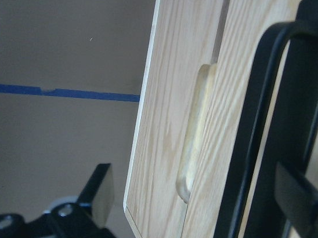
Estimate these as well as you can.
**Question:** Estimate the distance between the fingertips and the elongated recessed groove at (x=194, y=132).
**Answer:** 8.8cm.

